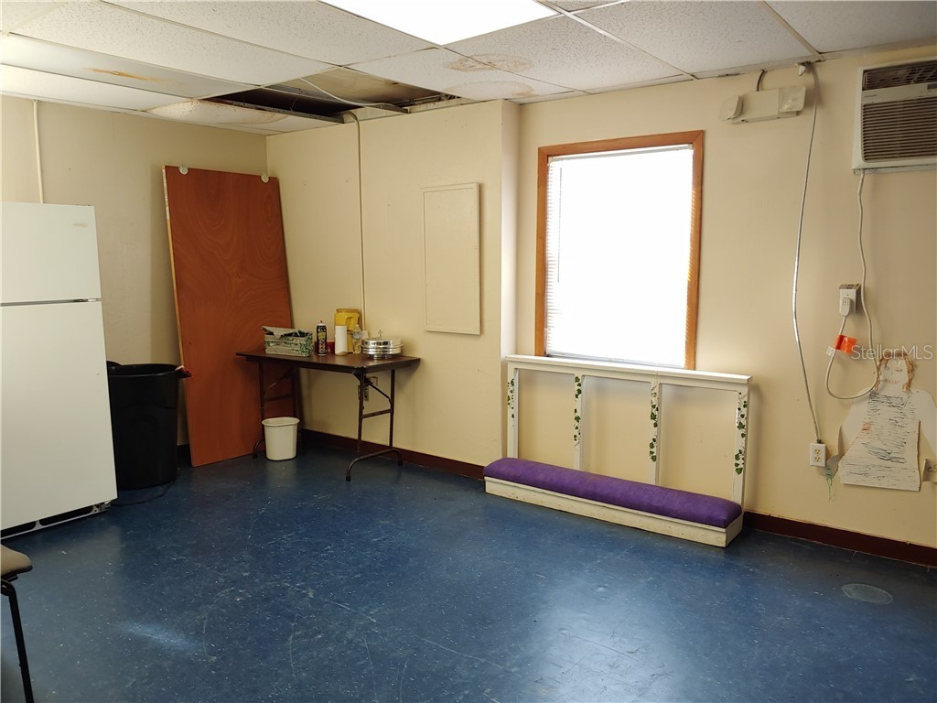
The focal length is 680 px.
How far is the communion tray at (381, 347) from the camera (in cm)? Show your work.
Edge pixels: (360, 347), (402, 347)
Actual span ≈ 28.8 cm
Span in the image = 402 − 360 = 42 px
Depth = focal length × actual span ÷ span in the image = 680 × 28.8 ÷ 42 = 466.3 cm
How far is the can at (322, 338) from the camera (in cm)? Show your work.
Edge pixels: (321, 321), (321, 355)
Actual span ≈ 24.6 cm
Span in the image = 355 − 321 = 34 px
Depth = focal length × actual span ÷ span in the image = 680 × 24.6 ÷ 34 = 492.0 cm
